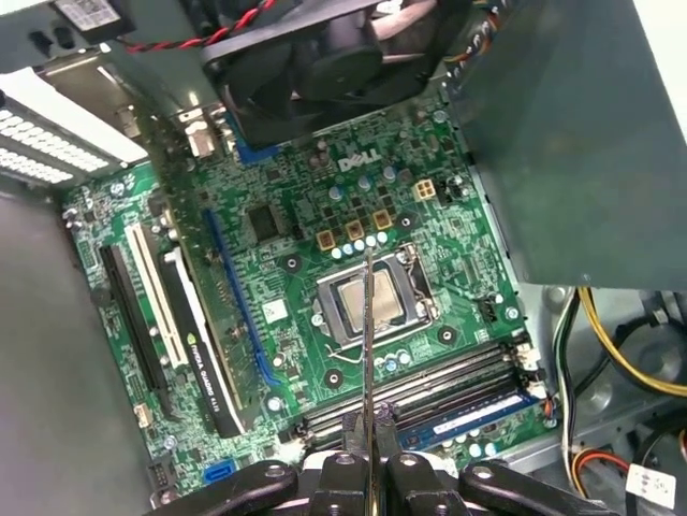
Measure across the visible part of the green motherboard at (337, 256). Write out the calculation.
Real size ≈ 24.5 cm
Edge pixels: (106, 332), (483, 209)
Size in the image = √((483 - 106)² + (332 - 209)²) = 397 px
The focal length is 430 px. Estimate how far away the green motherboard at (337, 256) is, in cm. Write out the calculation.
Distance from the camera = focal length · real size / size in the image = 430 · 24.5 / 397 = 26.5 cm
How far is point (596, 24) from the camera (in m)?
0.14
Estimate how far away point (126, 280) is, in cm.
25.1
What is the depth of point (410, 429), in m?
0.25
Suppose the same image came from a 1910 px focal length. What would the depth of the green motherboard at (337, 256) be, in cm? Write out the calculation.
Distance from the camera = focal length · real size / size in the image = 1910 · 24.5 / 397 = 117.9 cm
